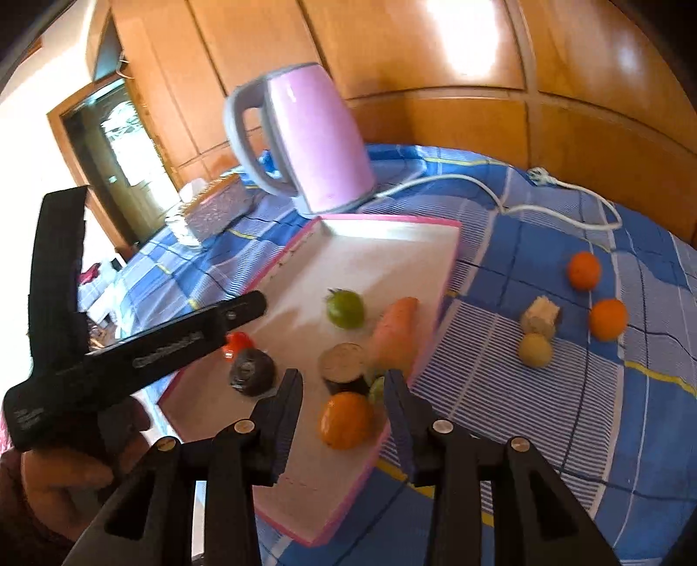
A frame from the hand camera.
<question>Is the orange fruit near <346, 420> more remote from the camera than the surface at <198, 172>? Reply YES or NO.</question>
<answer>NO</answer>
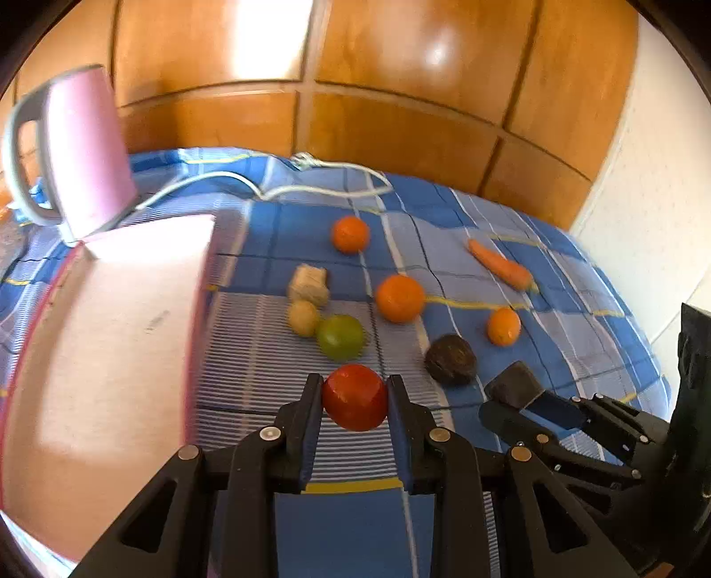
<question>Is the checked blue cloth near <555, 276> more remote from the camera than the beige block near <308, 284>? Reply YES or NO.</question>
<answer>YES</answer>
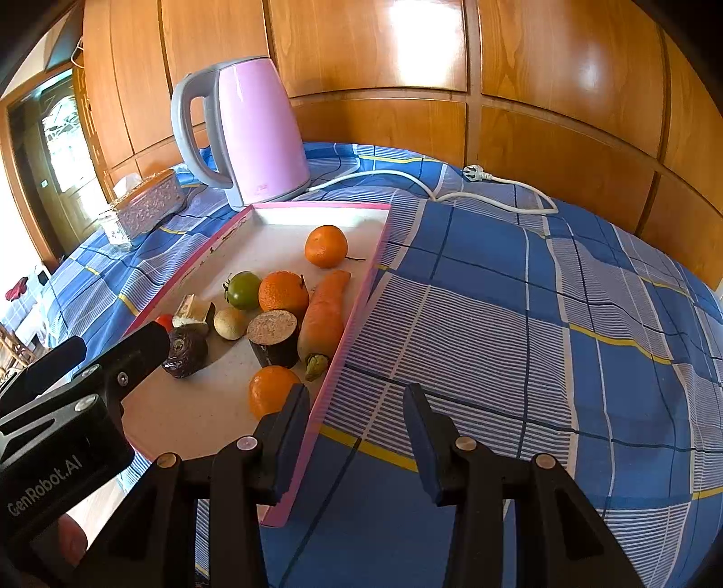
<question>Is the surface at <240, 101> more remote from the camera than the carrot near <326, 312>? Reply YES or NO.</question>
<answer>YES</answer>
